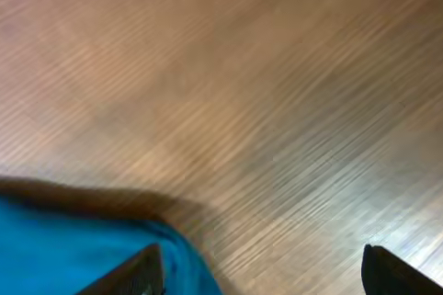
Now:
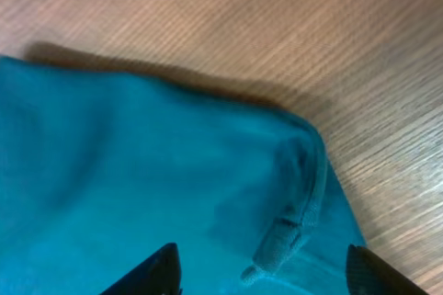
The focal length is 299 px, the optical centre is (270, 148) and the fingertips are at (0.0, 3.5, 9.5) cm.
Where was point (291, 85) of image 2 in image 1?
[161, 190]
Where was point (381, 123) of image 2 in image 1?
[252, 220]
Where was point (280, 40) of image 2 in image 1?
[147, 149]
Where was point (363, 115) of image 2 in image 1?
[234, 214]
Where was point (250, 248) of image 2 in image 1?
out of view
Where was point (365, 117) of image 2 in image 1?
[236, 216]
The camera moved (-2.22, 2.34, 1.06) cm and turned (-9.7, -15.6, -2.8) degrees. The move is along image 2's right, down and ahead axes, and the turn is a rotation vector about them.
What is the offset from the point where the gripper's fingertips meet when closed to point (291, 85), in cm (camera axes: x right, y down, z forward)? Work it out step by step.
In image 1: (161, 190)
Lens distortion: small
Without the rotation = (161, 190) rotated by (9.7, 15.6, 2.8) degrees = (247, 135)
Shift in y = 135 - 85 = 50 px
Pixels from centre = 135 - 148 = -13 px
Depth = (focal length · move down - pixels from centre · move ahead) / shift = (299 · 2.34 - (-13) · 1.06) / 50 = (699.66 - (-13.78)) / 50 = 713.44 / 50 = 14.3 cm
Right of the camera = (x - centre x) · depth / focal length = (291 - 270) · 14.3 / 299 = 1.0 cm
Down from the camera = (y - centre y) · depth / focal length = (85 - 148) · 14.3 / 299 = -3.0 cm
Offset = (right, down, depth) - fingertips = (1.0, -3.0, 14.3) - (0.0, 3.5, 9.5) = (1.0, -6.5, 4.8) cm
Between the fingers? no
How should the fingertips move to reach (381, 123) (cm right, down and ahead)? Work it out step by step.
In image 1: (252, 220)
Lens distortion: small
Without the rotation = (252, 220) rotated by (9.7, 15.6, 2.8) degrees = (332, 170)
Shift in x = 332 - 381 = -49 px
Pixels from centre = 332 - 270 = 62 px
Depth = (focal length · move right - pixels from centre · move ahead) / shift = (299 · (-2.22) - 62 · 1.06) / (-49) = (-663.78 - 65.72) / (-49) = -729.5 / (-49) = 14.9 cm
Right of the camera = (x - centre x) · depth / focal length = (381 - 270) · 14.9 / 299 = 5.5 cm
Down from the camera = (y - centre y) · depth / focal length = (123 - 148) · 14.9 / 299 = -1.2 cm
Offset = (right, down, depth) - fingertips = (5.5, -1.2, 14.9) - (0.0, 3.5, 9.5) = (5.5, -4.7, 5.4) cm
Between the fingers? no
